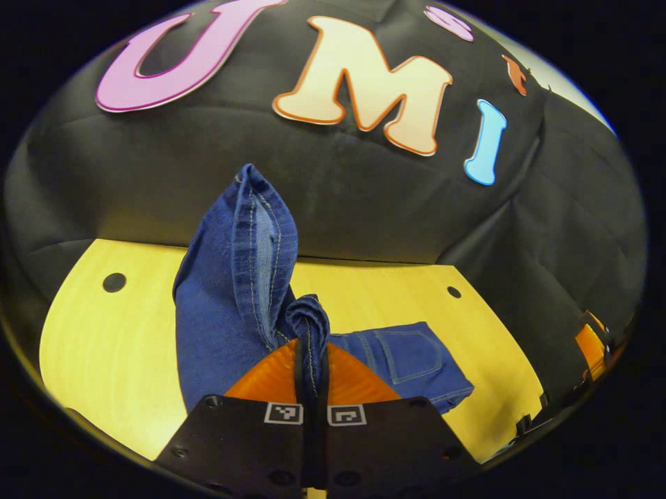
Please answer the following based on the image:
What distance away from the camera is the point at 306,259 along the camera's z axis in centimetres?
53.2

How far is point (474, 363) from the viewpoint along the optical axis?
363mm

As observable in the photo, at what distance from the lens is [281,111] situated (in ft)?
0.89

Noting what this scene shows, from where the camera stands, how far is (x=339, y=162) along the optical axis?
36.9 cm

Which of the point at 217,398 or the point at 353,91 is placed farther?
the point at 353,91

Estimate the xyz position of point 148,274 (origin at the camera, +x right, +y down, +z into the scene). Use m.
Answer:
(-0.370, 0.056, 0.329)

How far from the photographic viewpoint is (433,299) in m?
0.53

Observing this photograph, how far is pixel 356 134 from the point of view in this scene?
1.111ft

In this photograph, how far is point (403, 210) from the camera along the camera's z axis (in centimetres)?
48.9

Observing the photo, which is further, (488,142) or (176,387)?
(488,142)

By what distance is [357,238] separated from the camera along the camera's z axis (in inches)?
20.09

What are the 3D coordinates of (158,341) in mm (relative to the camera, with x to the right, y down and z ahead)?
(-267, 162, 236)

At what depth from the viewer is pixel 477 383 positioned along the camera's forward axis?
0.31 meters

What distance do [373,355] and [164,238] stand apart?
460 mm

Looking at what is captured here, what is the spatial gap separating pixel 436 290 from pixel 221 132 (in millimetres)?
644

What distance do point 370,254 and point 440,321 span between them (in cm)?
26.5

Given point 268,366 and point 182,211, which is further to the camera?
point 182,211

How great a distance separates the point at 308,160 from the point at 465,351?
0.56 meters

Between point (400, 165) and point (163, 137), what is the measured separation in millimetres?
435

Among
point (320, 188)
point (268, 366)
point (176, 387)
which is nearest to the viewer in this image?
point (268, 366)

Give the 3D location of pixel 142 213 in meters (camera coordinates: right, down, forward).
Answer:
(-0.359, -0.082, 0.301)

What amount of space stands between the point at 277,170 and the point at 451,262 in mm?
679

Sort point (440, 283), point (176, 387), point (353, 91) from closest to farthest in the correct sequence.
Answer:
1. point (176, 387)
2. point (353, 91)
3. point (440, 283)
